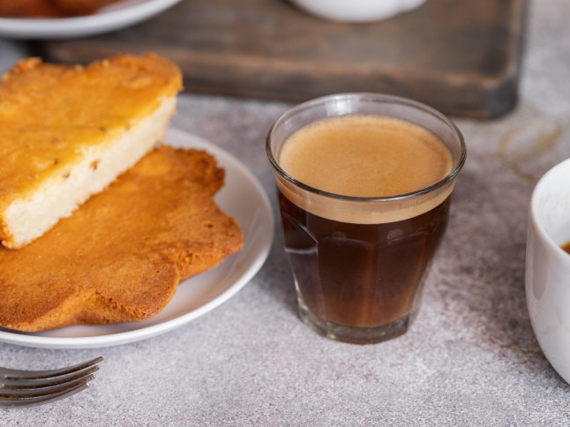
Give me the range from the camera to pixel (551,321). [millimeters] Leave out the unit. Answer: 394
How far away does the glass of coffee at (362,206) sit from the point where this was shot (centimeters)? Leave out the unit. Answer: 39.7
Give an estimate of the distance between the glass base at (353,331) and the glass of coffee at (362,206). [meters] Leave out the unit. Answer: 0.057
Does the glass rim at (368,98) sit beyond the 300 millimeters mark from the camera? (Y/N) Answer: Y.
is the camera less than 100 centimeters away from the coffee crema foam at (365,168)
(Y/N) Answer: Y.
